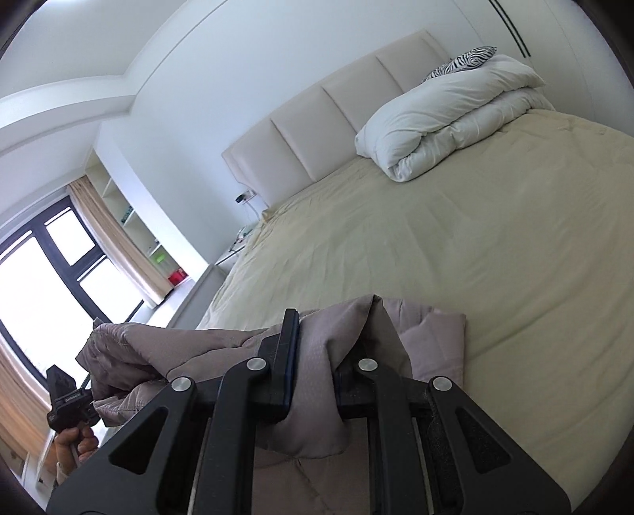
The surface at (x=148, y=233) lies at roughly 219 cm from the camera.
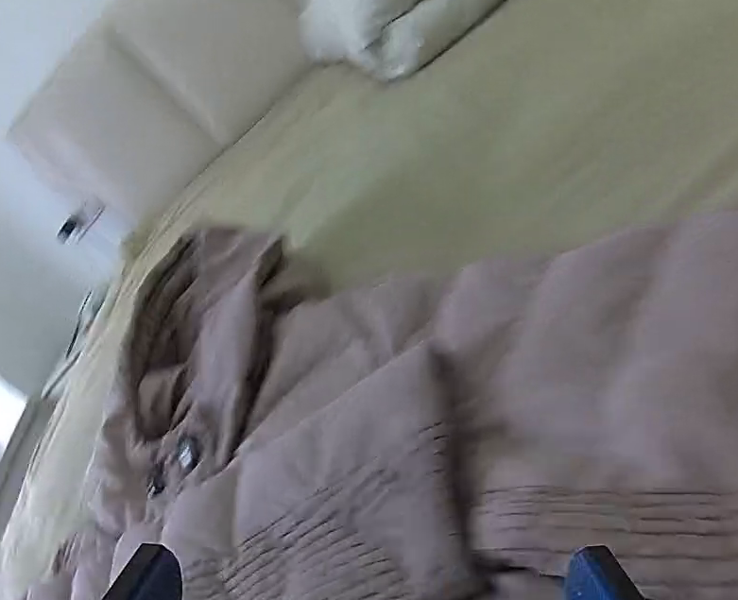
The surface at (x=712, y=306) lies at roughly 21 cm from the camera.
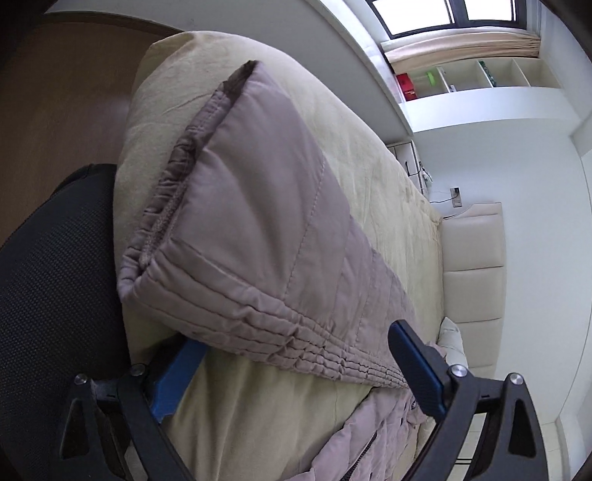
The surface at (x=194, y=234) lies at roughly 7 cm from the camera.
